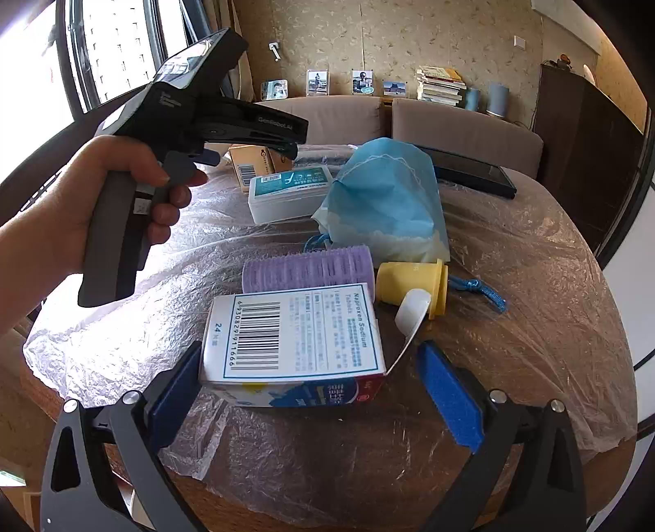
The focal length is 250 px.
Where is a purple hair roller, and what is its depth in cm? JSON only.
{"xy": [307, 266], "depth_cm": 13.1}
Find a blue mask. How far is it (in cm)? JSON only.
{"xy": [385, 205], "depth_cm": 16.3}
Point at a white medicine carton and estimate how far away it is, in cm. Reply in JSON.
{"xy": [295, 336], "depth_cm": 9.8}
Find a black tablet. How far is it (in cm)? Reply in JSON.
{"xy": [471, 168], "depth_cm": 24.9}
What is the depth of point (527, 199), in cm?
23.0
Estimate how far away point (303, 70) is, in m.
1.129
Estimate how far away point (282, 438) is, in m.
0.110
